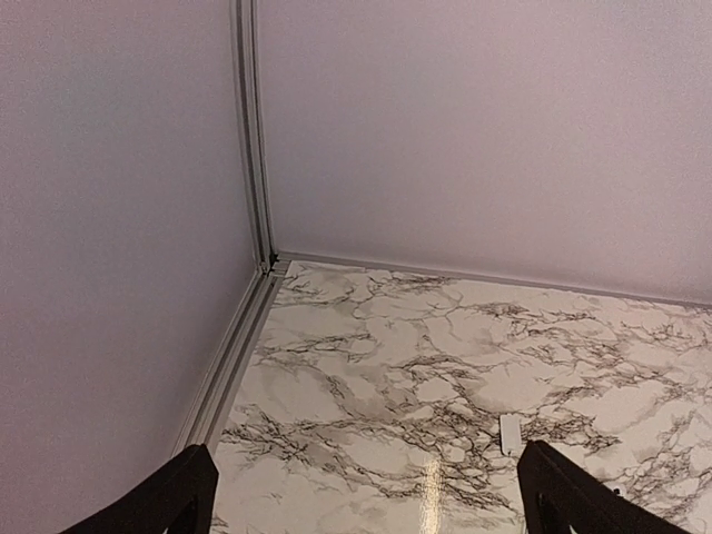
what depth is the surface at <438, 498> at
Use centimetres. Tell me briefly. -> The surface at <438, 498> sits about 37.6 centimetres away.
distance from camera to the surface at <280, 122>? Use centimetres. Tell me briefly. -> I'd estimate 57.0 centimetres.
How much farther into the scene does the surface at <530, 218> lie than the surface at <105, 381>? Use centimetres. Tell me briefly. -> Depth difference is 31.8 centimetres.
